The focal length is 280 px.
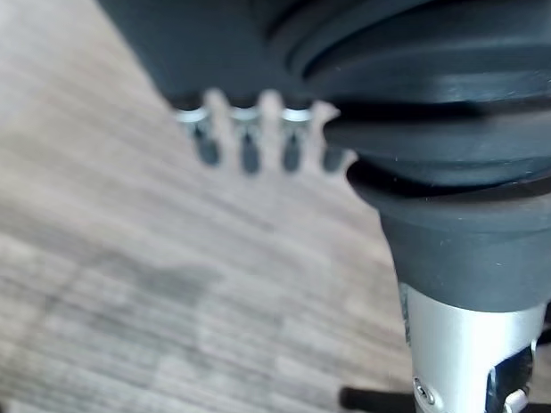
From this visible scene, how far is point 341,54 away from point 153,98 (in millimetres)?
530

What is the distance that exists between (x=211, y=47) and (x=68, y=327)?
34.2cm

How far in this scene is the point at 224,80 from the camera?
0.10m

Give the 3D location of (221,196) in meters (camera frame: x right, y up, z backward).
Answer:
(-0.088, 0.016, -0.458)

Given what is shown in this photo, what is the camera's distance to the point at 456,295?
0.289 ft

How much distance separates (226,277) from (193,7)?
1.159 feet

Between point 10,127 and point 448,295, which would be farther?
point 10,127

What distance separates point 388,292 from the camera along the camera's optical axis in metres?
0.48

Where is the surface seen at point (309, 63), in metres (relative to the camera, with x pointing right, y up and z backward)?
(0.009, 0.036, -0.072)

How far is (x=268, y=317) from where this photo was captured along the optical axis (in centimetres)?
38.0

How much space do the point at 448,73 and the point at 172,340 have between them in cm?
36.1

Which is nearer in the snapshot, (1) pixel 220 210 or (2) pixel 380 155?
(2) pixel 380 155

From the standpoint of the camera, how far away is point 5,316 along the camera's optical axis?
0.928 ft

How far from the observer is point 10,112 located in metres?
0.40

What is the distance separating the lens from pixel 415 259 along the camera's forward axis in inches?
3.55

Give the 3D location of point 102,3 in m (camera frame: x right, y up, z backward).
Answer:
(-0.045, 0.053, -0.076)

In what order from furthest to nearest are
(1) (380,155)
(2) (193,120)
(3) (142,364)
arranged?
(3) (142,364) → (2) (193,120) → (1) (380,155)

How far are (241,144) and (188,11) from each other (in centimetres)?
7.5

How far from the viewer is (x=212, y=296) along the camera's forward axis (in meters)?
0.37

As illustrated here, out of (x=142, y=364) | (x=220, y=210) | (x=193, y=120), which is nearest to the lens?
(x=193, y=120)

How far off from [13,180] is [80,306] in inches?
7.30

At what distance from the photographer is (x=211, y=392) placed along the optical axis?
31.2 centimetres

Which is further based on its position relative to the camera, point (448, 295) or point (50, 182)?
point (50, 182)
